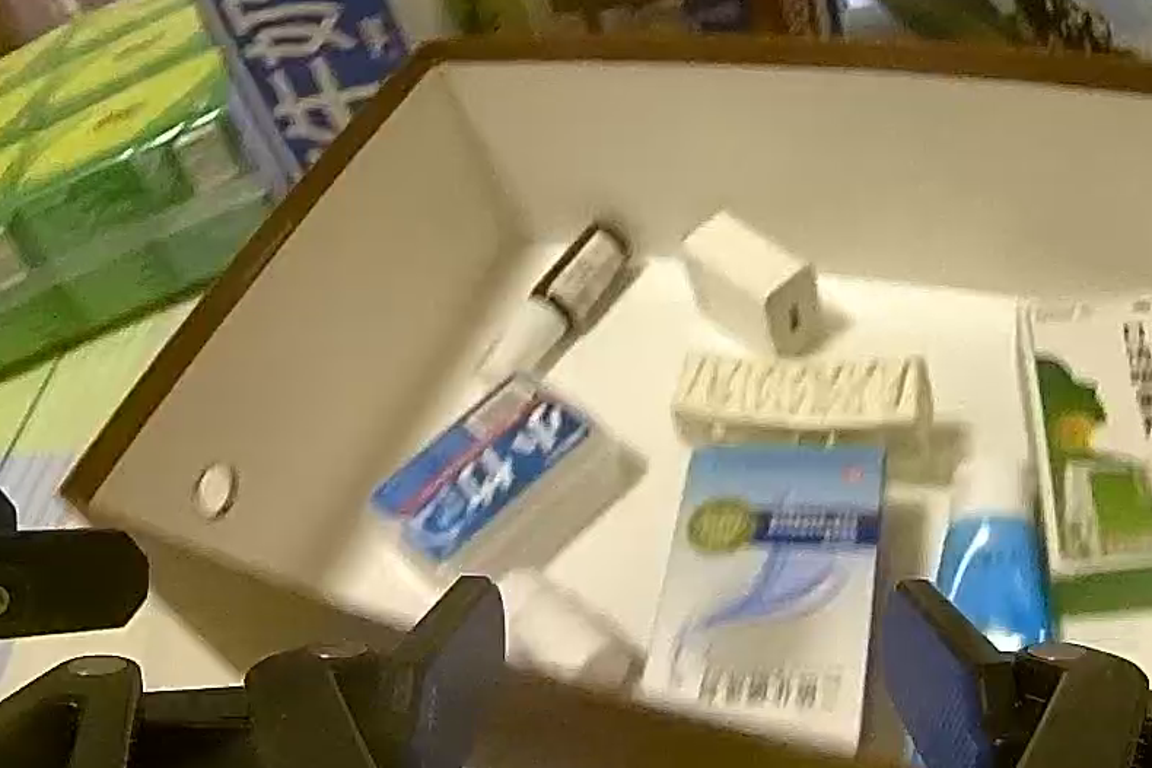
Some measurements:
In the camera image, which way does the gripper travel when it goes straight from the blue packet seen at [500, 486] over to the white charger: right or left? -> Right
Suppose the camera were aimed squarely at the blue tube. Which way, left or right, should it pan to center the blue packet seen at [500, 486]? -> Left
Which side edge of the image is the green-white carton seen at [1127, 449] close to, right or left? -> Right
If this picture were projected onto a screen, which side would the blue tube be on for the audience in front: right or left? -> Right
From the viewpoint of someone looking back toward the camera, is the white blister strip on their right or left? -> Left
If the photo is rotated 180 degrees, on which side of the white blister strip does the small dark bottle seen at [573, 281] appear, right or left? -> Right
